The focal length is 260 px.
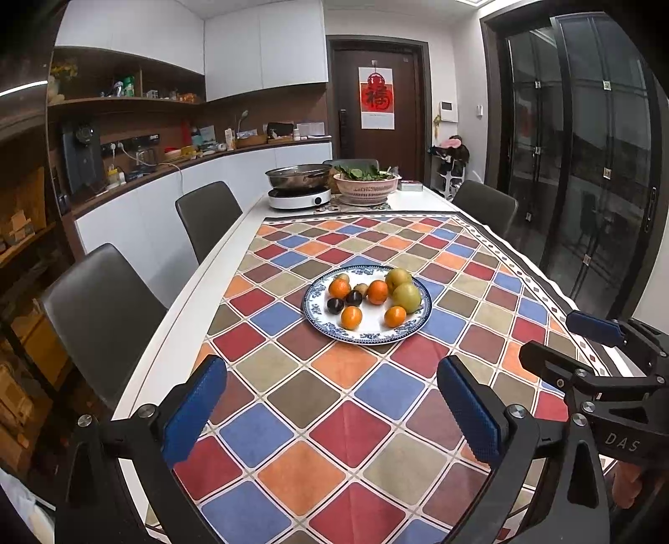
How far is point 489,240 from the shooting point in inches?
25.80

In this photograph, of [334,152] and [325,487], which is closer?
[325,487]

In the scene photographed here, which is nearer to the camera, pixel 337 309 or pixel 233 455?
pixel 233 455

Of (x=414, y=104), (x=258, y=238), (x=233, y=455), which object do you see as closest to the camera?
(x=233, y=455)

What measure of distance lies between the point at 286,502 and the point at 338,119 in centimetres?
259.8

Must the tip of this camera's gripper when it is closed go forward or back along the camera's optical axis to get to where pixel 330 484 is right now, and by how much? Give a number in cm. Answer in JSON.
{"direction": "forward", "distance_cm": 7.0}

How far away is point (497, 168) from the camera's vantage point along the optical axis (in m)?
1.585

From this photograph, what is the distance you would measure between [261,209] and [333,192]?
0.304m

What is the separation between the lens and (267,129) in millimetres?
1914

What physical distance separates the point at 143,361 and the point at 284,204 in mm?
723

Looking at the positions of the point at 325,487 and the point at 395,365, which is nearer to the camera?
the point at 325,487

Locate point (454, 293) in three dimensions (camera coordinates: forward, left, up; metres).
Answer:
(0.456, -0.236, -0.017)

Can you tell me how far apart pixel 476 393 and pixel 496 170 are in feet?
7.199

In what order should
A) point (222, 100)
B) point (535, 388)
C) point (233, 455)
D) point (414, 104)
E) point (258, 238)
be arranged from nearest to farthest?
1. point (233, 455)
2. point (535, 388)
3. point (258, 238)
4. point (222, 100)
5. point (414, 104)

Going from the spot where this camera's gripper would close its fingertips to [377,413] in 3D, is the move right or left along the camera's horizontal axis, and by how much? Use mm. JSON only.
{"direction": "right", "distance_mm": 54}

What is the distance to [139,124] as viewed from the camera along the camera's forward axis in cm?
112.9

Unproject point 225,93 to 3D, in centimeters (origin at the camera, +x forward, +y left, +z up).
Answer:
(151.5, 84.7, 152.7)

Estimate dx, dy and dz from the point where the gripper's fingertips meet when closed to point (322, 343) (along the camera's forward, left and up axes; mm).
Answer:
(241, 13, -52)

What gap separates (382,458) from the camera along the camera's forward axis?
0.726 ft

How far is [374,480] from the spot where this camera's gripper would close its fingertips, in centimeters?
18.1

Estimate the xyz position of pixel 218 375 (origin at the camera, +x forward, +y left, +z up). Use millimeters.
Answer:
(106, 52, -42)

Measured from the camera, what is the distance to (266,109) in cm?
185.1

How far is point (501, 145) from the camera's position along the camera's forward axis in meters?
1.474

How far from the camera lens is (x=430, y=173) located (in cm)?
222.4

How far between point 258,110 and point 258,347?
7.465ft

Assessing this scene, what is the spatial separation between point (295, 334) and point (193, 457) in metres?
0.238

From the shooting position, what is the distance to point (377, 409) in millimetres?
275
